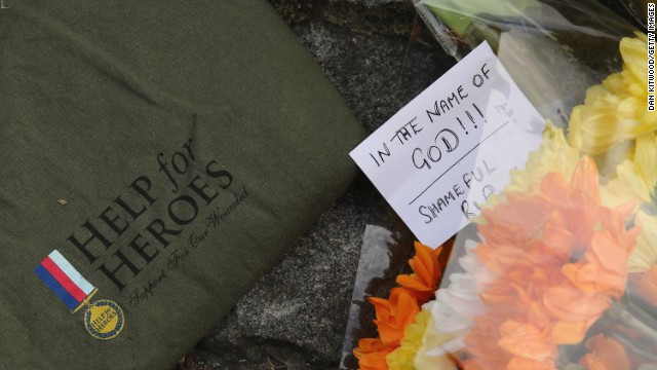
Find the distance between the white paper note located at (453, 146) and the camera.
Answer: 66.9 cm
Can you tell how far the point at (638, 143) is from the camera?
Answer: 54.6 cm
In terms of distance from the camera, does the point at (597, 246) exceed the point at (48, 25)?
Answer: no
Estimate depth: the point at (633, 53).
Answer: 56.6 cm
